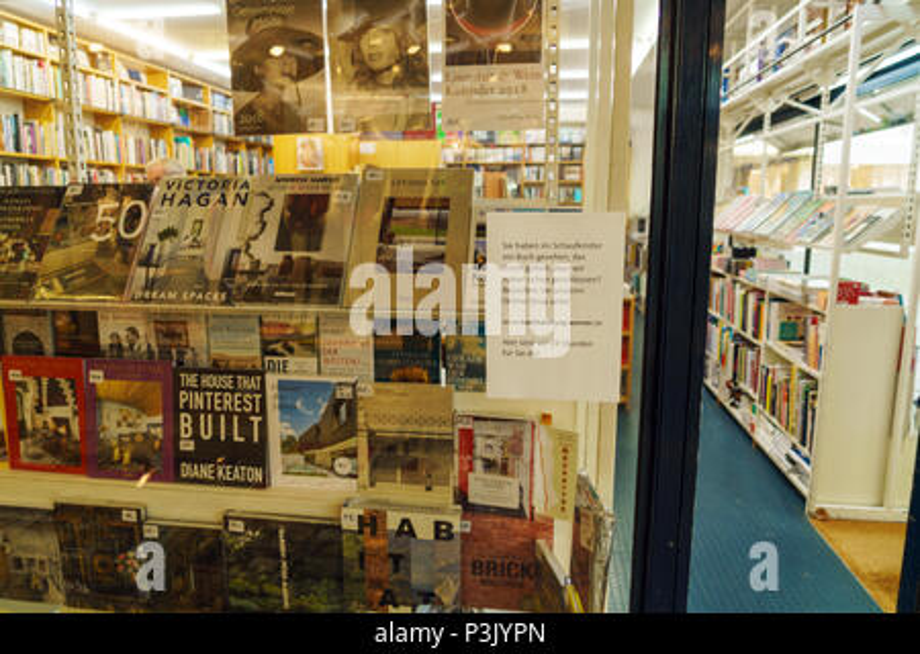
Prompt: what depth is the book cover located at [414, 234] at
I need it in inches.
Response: 54.8 inches

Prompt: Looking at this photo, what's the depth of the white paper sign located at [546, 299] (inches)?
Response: 52.5 inches

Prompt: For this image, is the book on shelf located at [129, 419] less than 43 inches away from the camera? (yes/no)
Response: No

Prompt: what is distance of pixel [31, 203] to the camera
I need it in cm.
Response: 150.6 centimetres

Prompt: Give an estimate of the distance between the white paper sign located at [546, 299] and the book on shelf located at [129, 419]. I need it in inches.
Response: 34.5 inches

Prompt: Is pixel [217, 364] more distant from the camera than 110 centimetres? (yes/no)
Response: Yes

